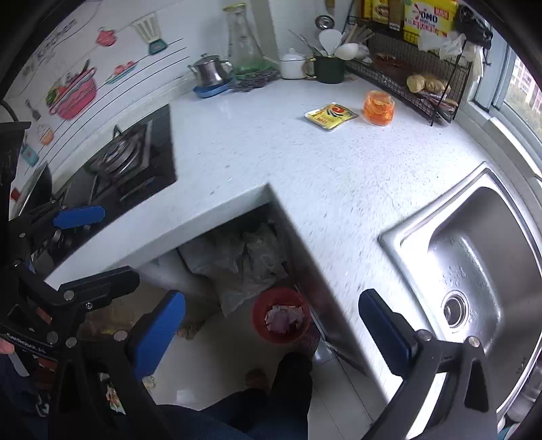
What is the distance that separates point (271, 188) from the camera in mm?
267

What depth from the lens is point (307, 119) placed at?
330 mm

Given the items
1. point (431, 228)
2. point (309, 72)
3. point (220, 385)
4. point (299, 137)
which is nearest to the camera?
point (431, 228)

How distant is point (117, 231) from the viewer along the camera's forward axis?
0.26 meters

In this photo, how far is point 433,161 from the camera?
25.9cm

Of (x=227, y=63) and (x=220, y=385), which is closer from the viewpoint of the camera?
(x=227, y=63)

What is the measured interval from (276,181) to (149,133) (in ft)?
1.09

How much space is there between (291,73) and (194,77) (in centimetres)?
26.7

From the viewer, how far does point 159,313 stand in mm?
79

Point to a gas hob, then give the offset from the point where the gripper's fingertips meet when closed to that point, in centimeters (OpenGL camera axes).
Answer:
[125,162], offset (-29.2, 17.0, -19.5)

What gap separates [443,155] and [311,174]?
0.27 metres

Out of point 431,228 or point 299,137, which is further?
point 299,137

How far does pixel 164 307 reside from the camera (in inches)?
3.33

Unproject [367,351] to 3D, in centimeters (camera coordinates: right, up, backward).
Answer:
(9.4, -12.0, -16.2)

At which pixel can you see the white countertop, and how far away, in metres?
(305, 175), 0.270 metres

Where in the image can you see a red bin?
(281, 320)

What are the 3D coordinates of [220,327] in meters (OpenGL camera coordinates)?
(-0.236, -0.452, -0.860)

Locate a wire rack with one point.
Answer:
(407, 67)

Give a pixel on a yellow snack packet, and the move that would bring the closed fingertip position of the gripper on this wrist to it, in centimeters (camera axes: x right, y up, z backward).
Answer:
(330, 116), offset (10.4, 23.8, -19.3)

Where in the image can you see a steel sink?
[474,284]

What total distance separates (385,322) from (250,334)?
0.90 m

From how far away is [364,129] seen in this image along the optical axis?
0.31m

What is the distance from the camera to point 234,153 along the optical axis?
296mm
